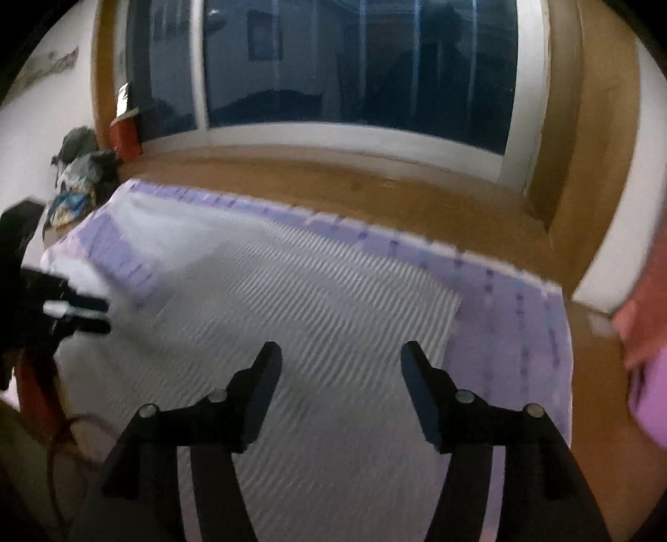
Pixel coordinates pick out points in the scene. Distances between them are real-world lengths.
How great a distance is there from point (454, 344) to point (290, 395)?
0.458ft

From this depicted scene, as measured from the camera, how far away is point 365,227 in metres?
0.326

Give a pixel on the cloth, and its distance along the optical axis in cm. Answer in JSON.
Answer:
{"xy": [291, 300], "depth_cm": 23.1}

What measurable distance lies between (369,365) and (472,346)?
9.5 cm

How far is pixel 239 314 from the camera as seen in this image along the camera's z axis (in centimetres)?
21.7

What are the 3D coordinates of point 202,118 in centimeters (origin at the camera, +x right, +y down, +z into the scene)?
(-33.2, -39.8, 47.0)

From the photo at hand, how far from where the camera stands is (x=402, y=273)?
26.1 cm

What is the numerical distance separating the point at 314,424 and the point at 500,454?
13.9 centimetres

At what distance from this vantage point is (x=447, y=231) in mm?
300

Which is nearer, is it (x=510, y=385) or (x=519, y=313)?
(x=510, y=385)

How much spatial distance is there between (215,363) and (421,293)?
196 mm

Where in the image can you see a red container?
(124, 136)

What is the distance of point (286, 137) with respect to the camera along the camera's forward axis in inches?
16.66

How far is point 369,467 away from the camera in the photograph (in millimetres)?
130

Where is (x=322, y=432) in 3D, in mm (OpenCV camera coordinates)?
(-11, 101, 149)

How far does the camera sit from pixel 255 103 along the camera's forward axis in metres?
0.404

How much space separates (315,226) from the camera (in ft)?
1.084

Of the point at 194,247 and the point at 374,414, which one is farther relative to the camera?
the point at 194,247
